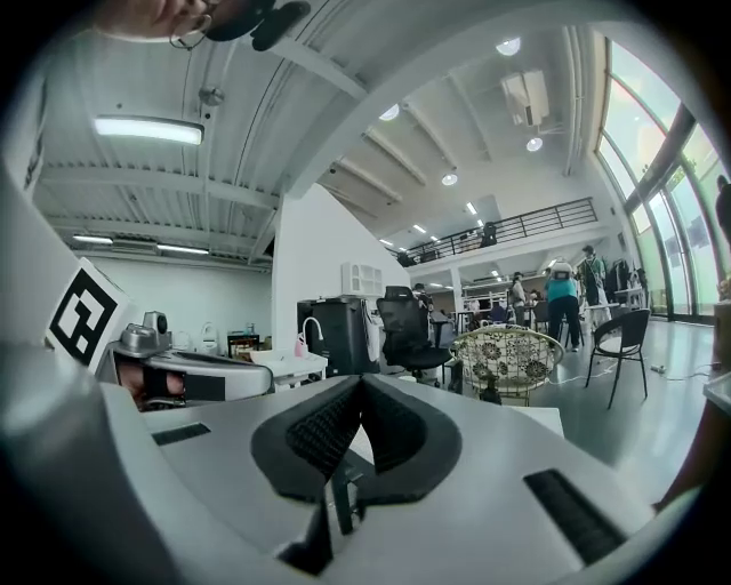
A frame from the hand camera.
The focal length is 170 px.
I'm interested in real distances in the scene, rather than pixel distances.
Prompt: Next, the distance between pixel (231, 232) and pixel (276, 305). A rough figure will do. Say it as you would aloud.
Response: two hundred sixty-seven centimetres

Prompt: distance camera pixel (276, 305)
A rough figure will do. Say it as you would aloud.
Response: one hundred sixty-nine centimetres

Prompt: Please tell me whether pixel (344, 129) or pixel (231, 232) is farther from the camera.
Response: pixel (231, 232)

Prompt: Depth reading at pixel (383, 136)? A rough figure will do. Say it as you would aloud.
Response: four hundred eleven centimetres

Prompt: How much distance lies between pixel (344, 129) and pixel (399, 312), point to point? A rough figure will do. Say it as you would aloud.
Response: one hundred eighty-one centimetres

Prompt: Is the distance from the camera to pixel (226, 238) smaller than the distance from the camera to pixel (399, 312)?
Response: no

